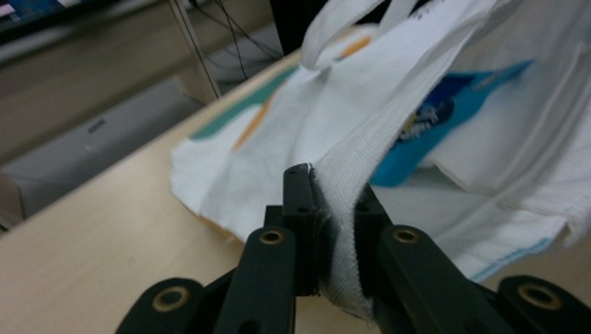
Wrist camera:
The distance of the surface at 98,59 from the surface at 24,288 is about 1296 millimetres.
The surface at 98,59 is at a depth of 1316 millimetres.
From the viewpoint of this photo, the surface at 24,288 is 323 millimetres away.
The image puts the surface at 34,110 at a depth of 1232 millimetres.
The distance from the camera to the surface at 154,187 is 411 millimetres.
